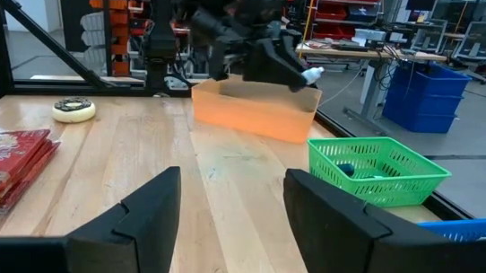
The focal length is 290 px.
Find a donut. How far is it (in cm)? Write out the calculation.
Location: (73, 109)
Opposite edges: (53, 110), (95, 110)
Size in the image = 95 - 53 = 42 px
True size ~ 8.1 cm
Distance = focal length * true size / size in the image = 290 * 8.1 / 42 = 55.9 cm
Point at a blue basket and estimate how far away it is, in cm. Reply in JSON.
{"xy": [433, 80], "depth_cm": 254.6}
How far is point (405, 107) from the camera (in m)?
2.83
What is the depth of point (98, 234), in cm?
5.9
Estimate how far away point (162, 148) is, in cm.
51.1
